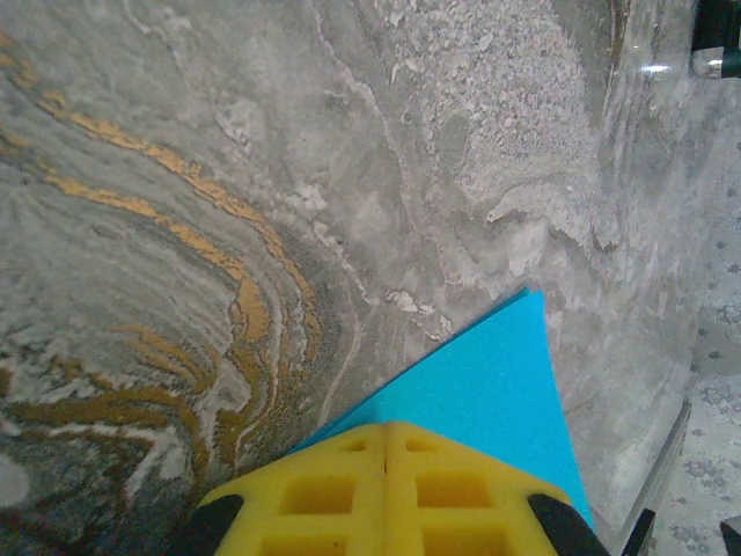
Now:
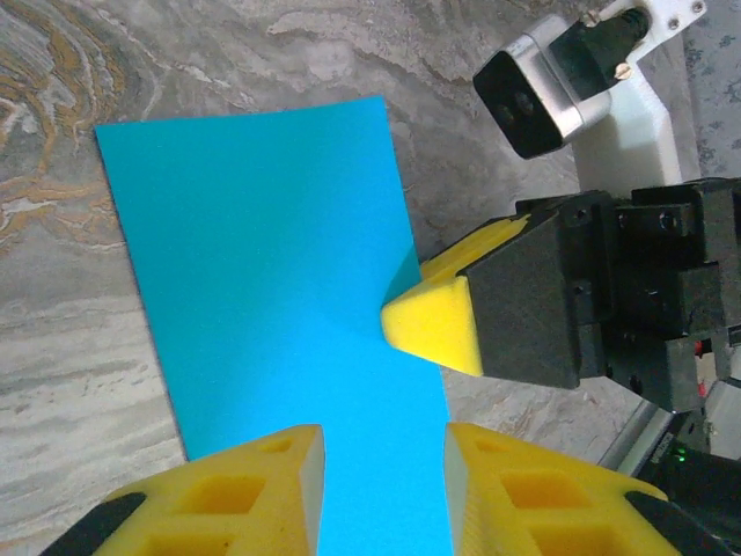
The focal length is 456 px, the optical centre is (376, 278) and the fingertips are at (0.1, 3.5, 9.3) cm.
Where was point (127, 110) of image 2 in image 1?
[313, 388]
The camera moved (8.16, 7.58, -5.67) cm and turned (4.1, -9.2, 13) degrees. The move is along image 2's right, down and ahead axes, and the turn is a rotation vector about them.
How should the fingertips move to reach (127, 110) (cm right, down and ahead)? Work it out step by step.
Same point in image 1: (313, 388)
Lens distortion: small
Corrected for the turn = (313, 388) rotated by (-4.1, 9.2, -13) degrees = (416, 426)
Disparity in y = 426 − 110 = 316 px
Pixels from centre = 426 − 278 = 148 px
Depth = (focal length × move down − pixels from centre × move ahead) / disparity = (456 × 7.58 − 148 × (-5.67)) / 316 = (3456.48 − (-839.16)) / 316 = 4295.64 / 316 = 13.6 cm
Right of the camera = (x − centre x) × depth / focal length = (127 − 376) × 13.6 / 456 = -7.4 cm
Down from the camera = (y − centre y) × depth / focal length = (110 − 278) × 13.6 / 456 = -5.0 cm
Offset = (right, down, depth) − fingertips = (-7.4, -5.0, 13.6) − (0.1, 3.5, 9.3) = (-7.5, -8.5, 4.3) cm
Between the fingers? no
